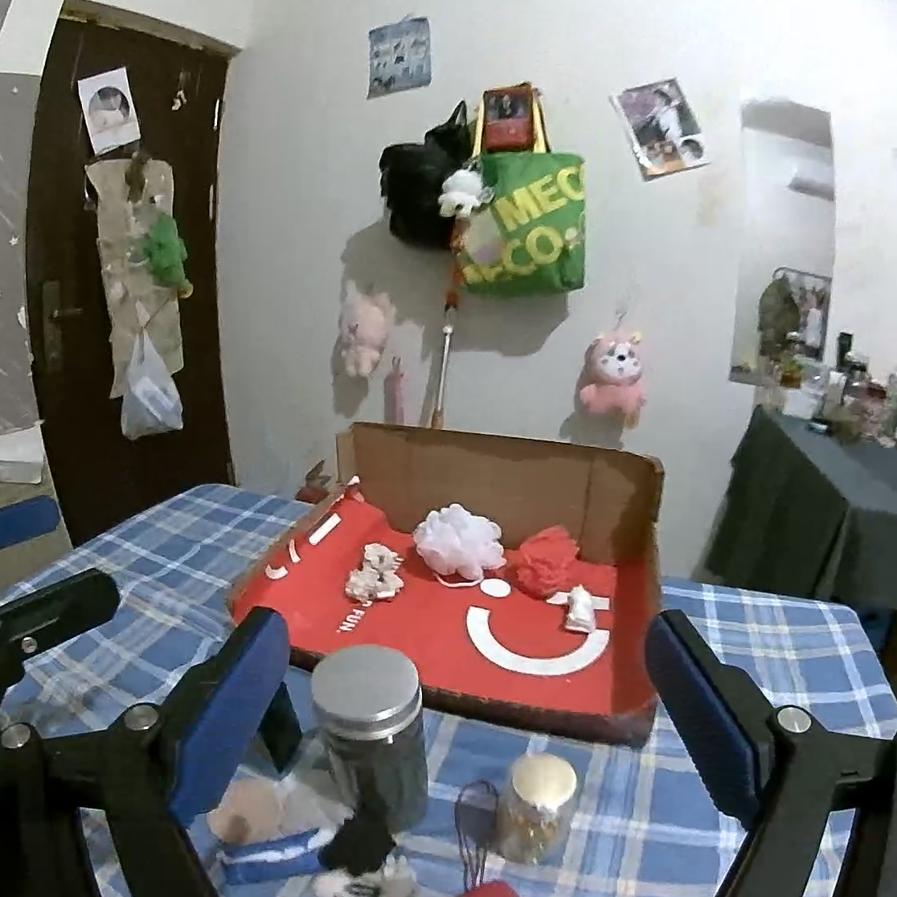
the depth move for the white plastic bag wad at <153, 407> to reach the red plush at <541, 567>, relative to the camera, is closer
The red plush at <541, 567> is the target; the vertical direction the white plastic bag wad at <153, 407> needs to travel in the image is down.
To place the white plastic bag wad at <153, 407> at the red plush at <541, 567>, the robot would have to move it horizontally to the right in the image.
